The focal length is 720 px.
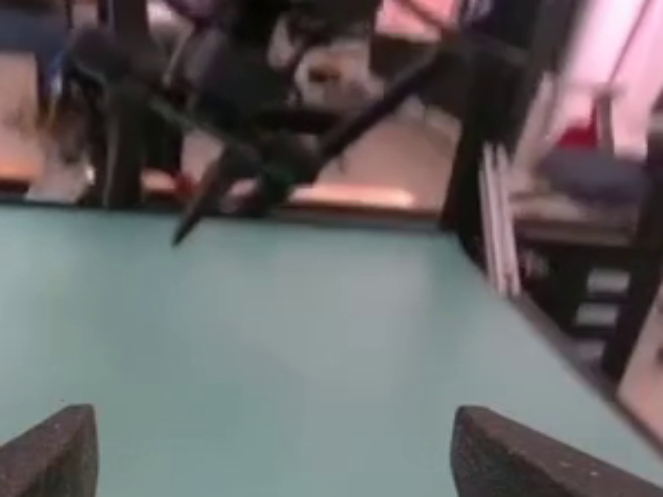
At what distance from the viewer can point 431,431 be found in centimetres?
45.0

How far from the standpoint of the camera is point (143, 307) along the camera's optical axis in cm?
53.3

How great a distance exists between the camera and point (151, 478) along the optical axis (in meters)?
0.360

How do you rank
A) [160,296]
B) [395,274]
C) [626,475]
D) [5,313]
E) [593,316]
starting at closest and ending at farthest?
[626,475] → [5,313] → [160,296] → [395,274] → [593,316]

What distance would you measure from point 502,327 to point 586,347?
30.1 centimetres

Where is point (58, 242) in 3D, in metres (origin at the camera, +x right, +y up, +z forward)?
(-0.244, 0.006, 0.616)

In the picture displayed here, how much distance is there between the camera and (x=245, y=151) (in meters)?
0.484

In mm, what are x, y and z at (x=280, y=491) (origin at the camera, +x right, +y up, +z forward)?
(-27, -128, 371)

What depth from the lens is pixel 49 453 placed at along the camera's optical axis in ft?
0.263

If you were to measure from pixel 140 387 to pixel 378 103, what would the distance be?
392 mm

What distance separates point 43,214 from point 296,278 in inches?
10.18

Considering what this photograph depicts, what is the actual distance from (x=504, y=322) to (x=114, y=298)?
0.318 m

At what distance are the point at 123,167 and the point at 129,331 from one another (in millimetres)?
245

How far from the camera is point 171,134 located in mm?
741

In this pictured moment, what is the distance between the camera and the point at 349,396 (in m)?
0.472

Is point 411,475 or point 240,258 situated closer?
point 411,475

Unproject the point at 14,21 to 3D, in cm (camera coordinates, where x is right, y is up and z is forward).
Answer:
(-46.7, 33.6, 102.5)

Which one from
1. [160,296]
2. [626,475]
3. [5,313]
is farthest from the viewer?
[160,296]

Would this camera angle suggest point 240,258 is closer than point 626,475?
No

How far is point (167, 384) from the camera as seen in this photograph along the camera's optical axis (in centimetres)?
44.3

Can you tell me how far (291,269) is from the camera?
646 millimetres

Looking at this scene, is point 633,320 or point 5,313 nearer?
point 5,313

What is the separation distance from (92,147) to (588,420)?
0.497 meters
